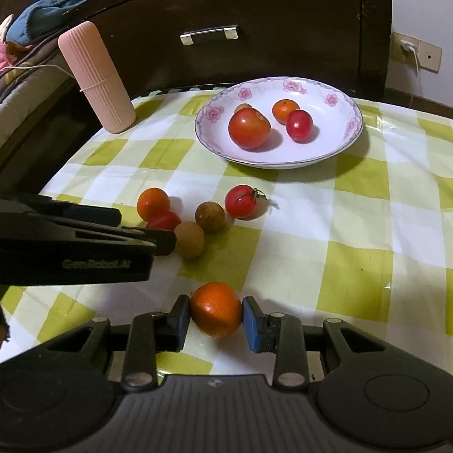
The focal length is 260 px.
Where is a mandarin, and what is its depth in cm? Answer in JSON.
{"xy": [216, 309], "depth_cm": 13.0}
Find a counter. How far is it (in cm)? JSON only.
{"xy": [386, 223], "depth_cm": 18.5}
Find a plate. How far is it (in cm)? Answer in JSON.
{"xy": [348, 138], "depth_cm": 21.0}
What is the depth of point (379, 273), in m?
0.167
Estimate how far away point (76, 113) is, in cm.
43.2
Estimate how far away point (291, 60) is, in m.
0.312
